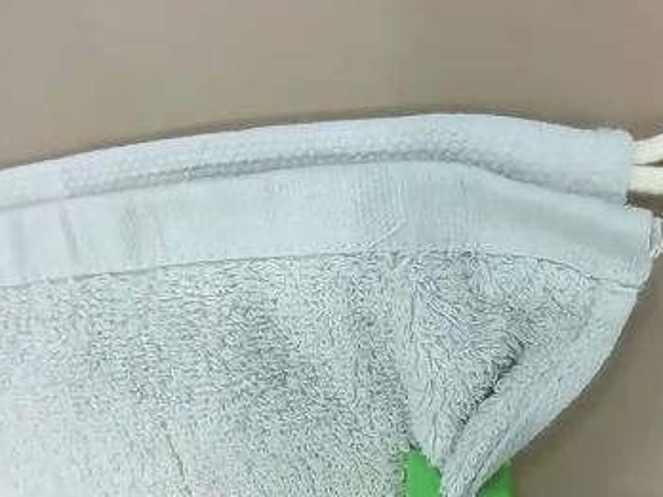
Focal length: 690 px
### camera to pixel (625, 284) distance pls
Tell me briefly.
12.3 centimeters, roughly.

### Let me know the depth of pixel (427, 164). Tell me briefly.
Depth: 13.1 centimeters.

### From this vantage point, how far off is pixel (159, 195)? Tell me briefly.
About 14.5 centimeters.

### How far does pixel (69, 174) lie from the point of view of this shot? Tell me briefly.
15.3 centimeters.

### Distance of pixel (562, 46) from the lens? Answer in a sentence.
That's 13.8 centimeters.

